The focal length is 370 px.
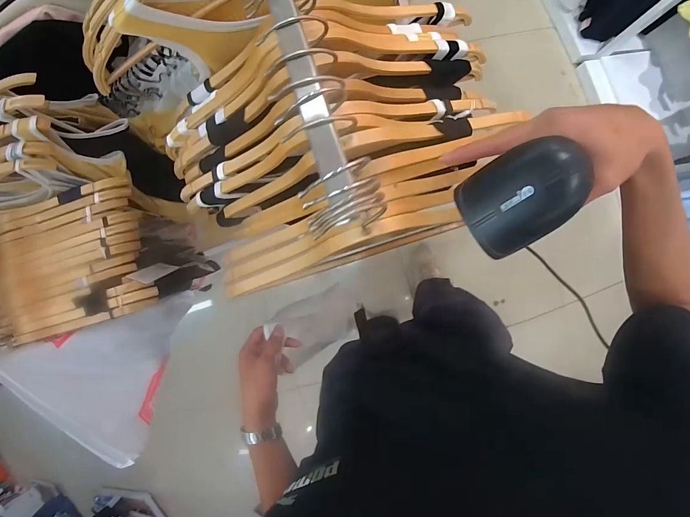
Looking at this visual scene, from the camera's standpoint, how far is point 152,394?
593mm

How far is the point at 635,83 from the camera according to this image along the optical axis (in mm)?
964

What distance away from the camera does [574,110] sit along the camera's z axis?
0.727 feet

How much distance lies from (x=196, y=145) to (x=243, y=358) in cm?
29.1

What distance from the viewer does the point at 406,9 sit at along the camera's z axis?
33.4cm

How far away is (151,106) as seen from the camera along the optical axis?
584mm

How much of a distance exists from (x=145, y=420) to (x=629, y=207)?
79.3 centimetres

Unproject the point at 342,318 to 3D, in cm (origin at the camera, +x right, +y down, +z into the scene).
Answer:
(-0.7, 12.3, 75.7)

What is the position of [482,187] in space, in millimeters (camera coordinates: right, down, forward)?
(96, -50, 246)

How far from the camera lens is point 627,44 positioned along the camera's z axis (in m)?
0.91

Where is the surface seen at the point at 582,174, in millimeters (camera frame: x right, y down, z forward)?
(165, -59, 217)

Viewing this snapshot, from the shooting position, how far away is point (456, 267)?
51.39 inches

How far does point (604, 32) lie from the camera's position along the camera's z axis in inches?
35.17

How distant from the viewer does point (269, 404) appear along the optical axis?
472mm
